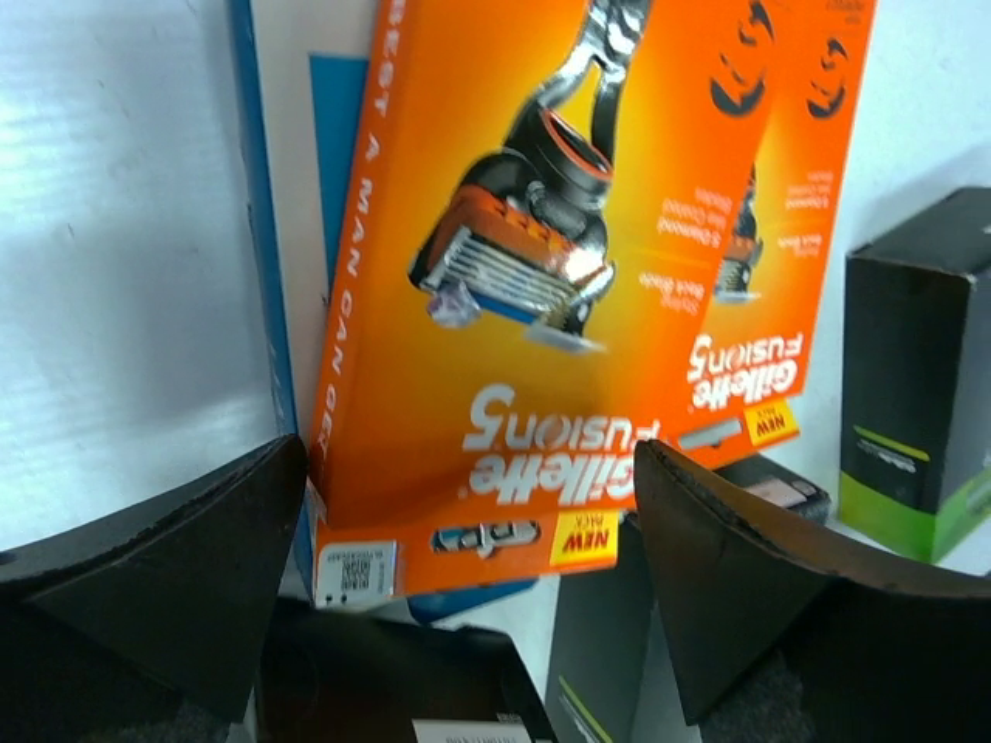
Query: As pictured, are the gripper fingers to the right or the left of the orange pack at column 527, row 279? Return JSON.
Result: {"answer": "left"}
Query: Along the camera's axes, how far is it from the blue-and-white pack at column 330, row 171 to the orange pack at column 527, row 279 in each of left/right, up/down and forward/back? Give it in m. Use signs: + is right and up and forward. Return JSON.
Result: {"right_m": 0.043, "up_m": -0.023, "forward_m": 0.006}
